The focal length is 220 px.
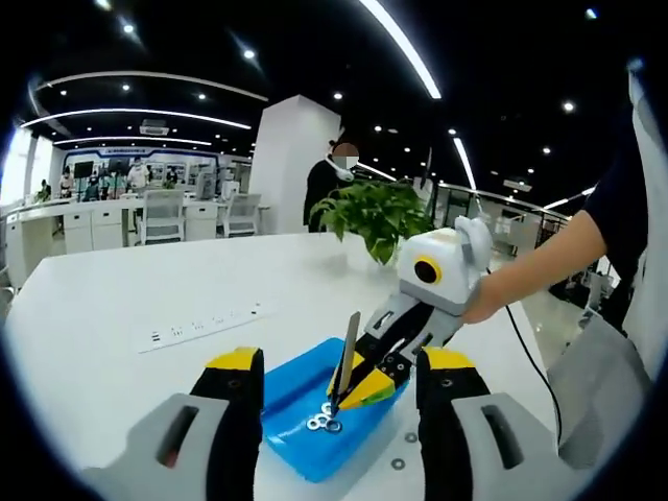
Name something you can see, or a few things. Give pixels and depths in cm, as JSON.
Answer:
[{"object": "container", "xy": [297, 401], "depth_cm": 21.8}, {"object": "tweezers", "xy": [350, 350], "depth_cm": 14.9}]

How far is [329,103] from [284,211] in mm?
2088

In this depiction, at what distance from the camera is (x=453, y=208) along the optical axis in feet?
15.65

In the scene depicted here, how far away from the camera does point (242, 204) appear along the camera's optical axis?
2.61 metres

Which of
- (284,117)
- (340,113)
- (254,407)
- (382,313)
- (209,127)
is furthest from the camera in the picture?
(209,127)

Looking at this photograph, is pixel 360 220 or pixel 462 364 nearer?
pixel 462 364

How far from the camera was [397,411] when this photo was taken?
0.22 m

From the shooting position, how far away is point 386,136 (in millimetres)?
4205

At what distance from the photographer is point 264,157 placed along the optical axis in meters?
3.21

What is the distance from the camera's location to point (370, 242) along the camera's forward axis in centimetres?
65.3

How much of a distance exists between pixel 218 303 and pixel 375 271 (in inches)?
21.43

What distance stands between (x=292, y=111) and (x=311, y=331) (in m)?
3.43

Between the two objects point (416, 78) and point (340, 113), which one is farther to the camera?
point (340, 113)

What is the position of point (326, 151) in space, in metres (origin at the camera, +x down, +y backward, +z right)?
(-1.684, -3.441, -0.206)

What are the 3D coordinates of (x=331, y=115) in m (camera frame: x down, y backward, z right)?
(-2.381, -3.316, -0.122)

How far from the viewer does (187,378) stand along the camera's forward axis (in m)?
0.20

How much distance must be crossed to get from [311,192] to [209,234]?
1.47 meters

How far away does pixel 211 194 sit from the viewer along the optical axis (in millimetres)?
2869
